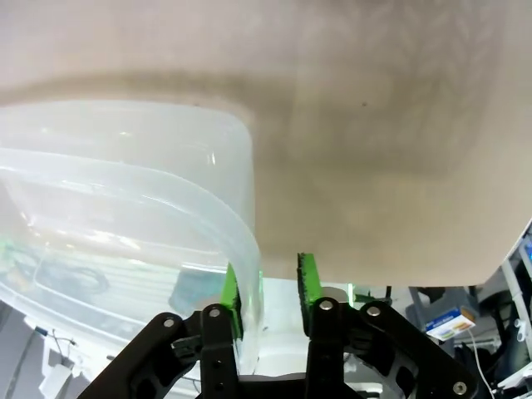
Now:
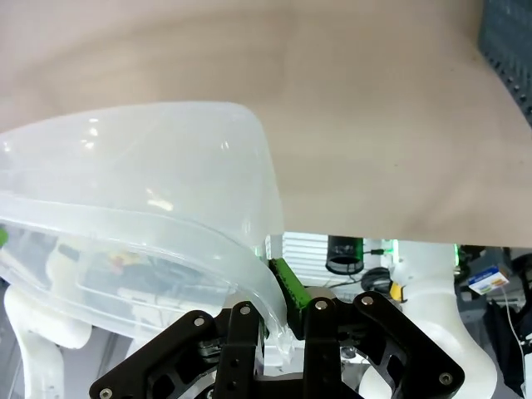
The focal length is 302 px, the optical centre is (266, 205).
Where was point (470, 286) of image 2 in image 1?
[428, 332]
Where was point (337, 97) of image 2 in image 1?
[25, 56]
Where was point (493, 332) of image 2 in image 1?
hidden
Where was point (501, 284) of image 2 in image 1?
[467, 328]
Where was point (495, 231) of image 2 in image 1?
[369, 260]
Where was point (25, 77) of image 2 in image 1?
out of view
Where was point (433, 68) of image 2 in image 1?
out of view
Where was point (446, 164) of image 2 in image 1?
[193, 127]
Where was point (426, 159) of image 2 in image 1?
[153, 122]
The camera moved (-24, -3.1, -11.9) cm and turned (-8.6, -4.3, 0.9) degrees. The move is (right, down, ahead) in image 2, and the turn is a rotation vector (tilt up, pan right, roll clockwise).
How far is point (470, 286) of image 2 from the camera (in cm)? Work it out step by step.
In image 1: (428, 332)
Lens distortion: too large to triangulate
Depth ≈ 133.5 cm
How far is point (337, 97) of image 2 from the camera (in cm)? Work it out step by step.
In image 1: (25, 56)
Lens distortion: too large to triangulate
Depth ≈ 26.8 cm
